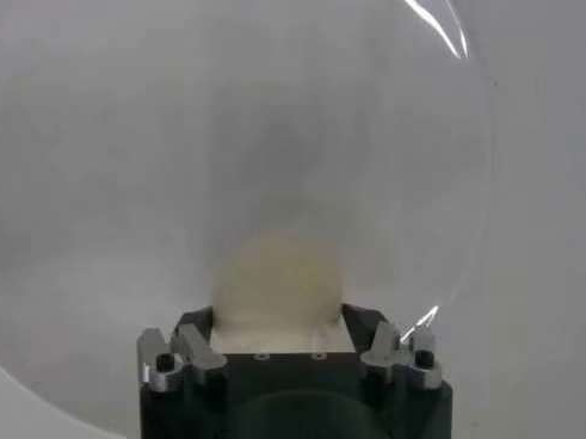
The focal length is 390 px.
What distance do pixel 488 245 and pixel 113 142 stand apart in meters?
0.255

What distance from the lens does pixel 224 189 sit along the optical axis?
8.95 inches

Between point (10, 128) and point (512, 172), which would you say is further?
point (512, 172)

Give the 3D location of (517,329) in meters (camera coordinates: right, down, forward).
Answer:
(0.167, 0.083, 0.304)

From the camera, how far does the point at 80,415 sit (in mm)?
208

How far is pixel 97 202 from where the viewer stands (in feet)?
0.677

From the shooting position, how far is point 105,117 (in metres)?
0.203

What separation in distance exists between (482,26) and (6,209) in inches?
12.12

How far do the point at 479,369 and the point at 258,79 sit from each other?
25.7 cm

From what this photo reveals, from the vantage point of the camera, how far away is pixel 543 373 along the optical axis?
0.316 meters

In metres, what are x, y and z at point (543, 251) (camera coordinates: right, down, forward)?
(0.185, 0.024, 0.304)

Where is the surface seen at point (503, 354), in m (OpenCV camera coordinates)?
(0.156, 0.101, 0.302)

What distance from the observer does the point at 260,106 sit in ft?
0.749

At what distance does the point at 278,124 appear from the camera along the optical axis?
0.233m

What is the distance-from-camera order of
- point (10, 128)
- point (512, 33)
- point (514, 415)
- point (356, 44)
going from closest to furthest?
point (10, 128) < point (356, 44) < point (512, 33) < point (514, 415)

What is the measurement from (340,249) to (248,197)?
0.222 ft

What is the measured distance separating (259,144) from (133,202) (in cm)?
7.9

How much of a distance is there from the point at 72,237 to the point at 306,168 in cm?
13.8

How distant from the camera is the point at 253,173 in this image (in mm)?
231

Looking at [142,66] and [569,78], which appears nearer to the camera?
[142,66]

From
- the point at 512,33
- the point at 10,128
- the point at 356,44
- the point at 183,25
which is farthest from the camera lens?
the point at 512,33

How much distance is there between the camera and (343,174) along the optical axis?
0.812 feet

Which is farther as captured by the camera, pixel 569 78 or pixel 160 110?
pixel 569 78
